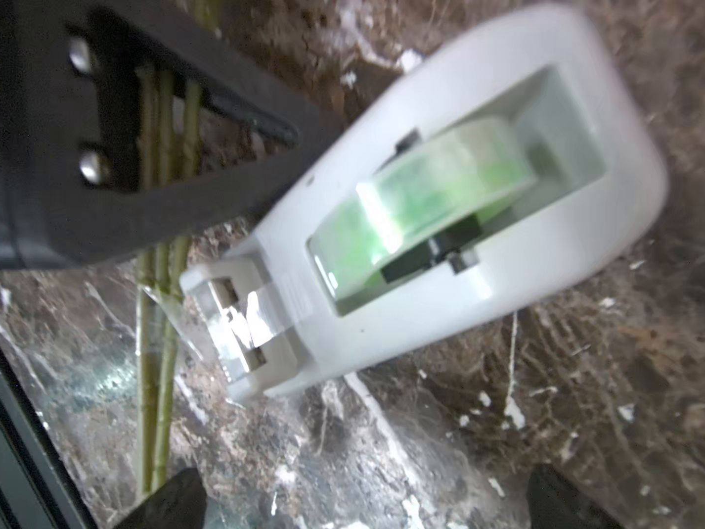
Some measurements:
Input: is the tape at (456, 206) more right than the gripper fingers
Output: yep
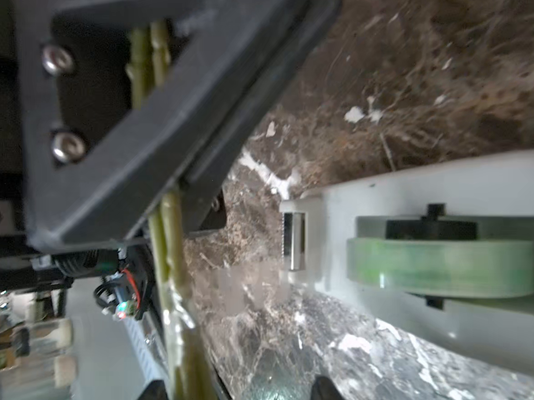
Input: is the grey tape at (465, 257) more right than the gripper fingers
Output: yep
